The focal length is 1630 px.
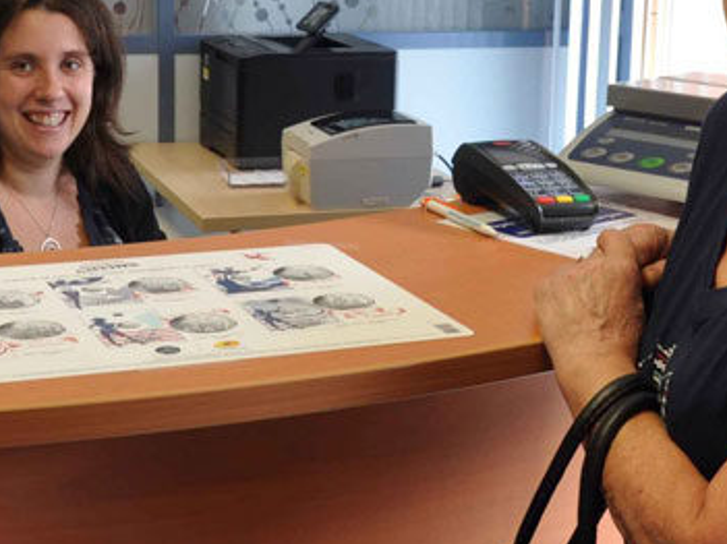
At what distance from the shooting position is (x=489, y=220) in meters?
2.18

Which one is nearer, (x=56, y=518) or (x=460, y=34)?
(x=56, y=518)

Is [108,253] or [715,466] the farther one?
[108,253]

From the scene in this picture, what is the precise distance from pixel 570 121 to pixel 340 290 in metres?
3.23

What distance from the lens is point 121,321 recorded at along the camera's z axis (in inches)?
65.8

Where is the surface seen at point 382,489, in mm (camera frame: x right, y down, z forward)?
(21, 241, 1807)

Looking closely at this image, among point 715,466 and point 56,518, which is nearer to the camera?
point 715,466

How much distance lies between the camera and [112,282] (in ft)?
6.01

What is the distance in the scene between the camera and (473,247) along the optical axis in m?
2.07

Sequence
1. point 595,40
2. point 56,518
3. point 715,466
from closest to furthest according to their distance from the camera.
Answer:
point 715,466 → point 56,518 → point 595,40

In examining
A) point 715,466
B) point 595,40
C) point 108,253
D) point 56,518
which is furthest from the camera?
point 595,40

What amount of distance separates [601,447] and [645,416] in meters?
0.04

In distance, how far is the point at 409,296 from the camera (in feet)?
5.93

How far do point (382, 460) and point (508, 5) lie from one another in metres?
3.60

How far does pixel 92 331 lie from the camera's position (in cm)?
163

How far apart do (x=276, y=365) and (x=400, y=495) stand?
1.15 ft

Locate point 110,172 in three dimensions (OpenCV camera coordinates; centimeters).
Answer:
(-44, -17, 284)

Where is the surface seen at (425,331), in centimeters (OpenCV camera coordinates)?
(6, 6, 166)

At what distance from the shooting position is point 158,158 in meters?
4.49

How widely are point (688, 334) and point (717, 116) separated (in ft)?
1.06

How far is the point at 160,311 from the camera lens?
1.71 m

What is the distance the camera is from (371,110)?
434cm

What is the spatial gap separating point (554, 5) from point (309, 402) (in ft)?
12.4
